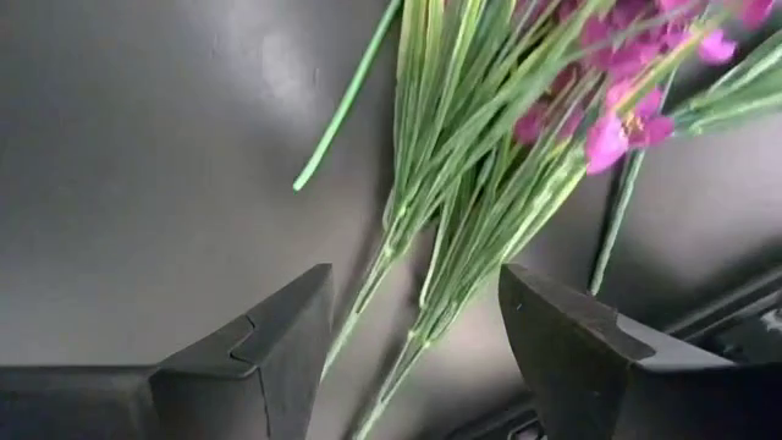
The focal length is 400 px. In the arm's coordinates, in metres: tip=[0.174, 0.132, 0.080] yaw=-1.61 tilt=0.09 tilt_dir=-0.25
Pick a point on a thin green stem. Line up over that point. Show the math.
Thin green stem: at (332, 132)
Going straight down, the gripper lands at: (411, 216)
Offset right in the picture ~ -0.035 m
Offset up in the picture ~ 0.035 m
Picture right, in the arm's axes = (cos(yaw), sin(yaw)) = (cos(-1.61), sin(-1.61)) = (-0.039, -0.999)
Picture up, in the arm's axes = (-sin(yaw), cos(yaw)) = (0.999, -0.039)
Move = offset right * picture right + offset up * picture up = -0.035 * (-0.039, -0.999) + 0.035 * (0.999, -0.039) = (0.036, 0.034) m
Goal = tip + move = (0.174, 0.132) + (0.036, 0.034) = (0.210, 0.166) m
Distance to move = sqrt(0.036**2 + 0.034**2) = 0.050 m
Lined up before the move (within 0.02 m)? 0.050 >= 0.02, so no
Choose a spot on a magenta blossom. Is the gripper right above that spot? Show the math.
Magenta blossom: at (617, 135)
Going straight down, the gripper lands at: (411, 216)
Offset right in the picture ~ 0.076 m
Offset up in the picture ~ 0.036 m
Picture right, in the arm's axes = (cos(yaw), sin(yaw)) = (cos(-1.61), sin(-1.61)) = (-0.039, -0.999)
Picture up, in the arm's axes = (-sin(yaw), cos(yaw)) = (0.999, -0.039)
Move = offset right * picture right + offset up * picture up = 0.076 * (-0.039, -0.999) + 0.036 * (0.999, -0.039) = (0.033, -0.077) m
Goal = tip + move = (0.174, 0.132) + (0.033, -0.077) = (0.207, 0.055) m
Distance to move = sqrt(0.033**2 + (-0.077)**2) = 0.084 m
Lined up (within 0.02 m)? 0.084 >= 0.02, so no
